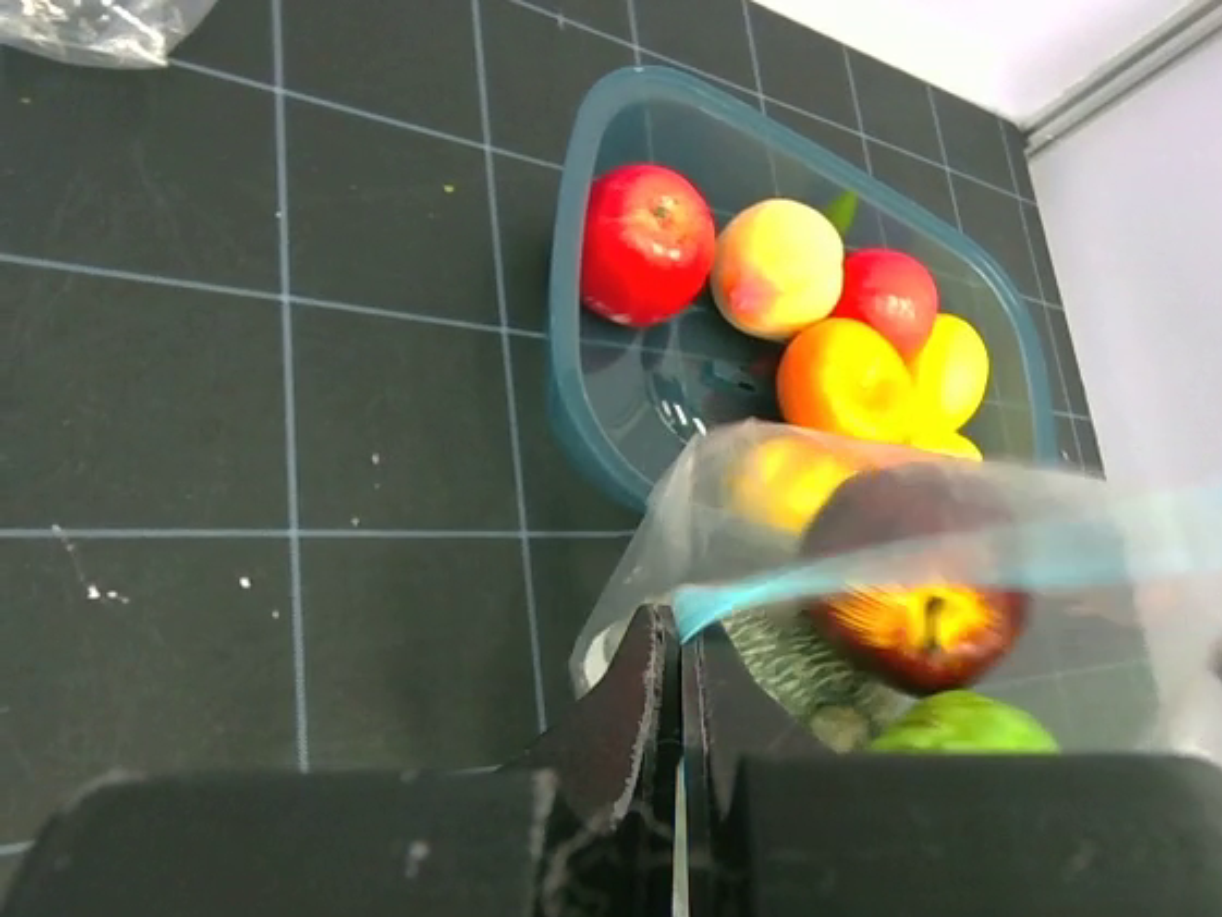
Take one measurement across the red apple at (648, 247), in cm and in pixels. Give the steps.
True span ≈ 7.8 cm
Edges: (641, 324), (657, 166)
Span in pixels = √((657 − 641)² + (324 − 166)²) = 159 px
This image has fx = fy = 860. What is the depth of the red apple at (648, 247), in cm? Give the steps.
Distance from the camera = focal length × true span ÷ span in pixels = 860 × 7.8 ÷ 159 = 42.2 cm
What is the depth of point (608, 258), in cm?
42.2
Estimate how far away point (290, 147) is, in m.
0.40
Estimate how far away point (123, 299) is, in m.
0.34
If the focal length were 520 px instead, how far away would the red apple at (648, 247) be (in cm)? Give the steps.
Distance from the camera = focal length × true span ÷ span in pixels = 520 × 7.8 ÷ 159 = 25.5 cm
